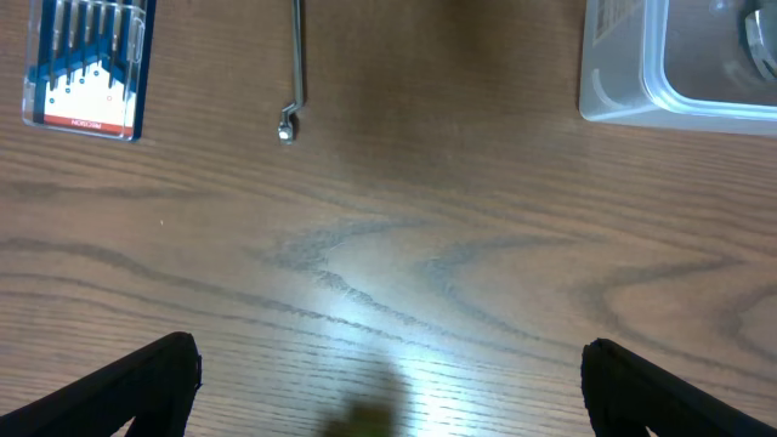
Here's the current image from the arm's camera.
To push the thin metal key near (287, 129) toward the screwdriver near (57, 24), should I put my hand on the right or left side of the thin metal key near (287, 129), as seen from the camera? right
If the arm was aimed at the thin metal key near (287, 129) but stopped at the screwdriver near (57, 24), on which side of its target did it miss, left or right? left
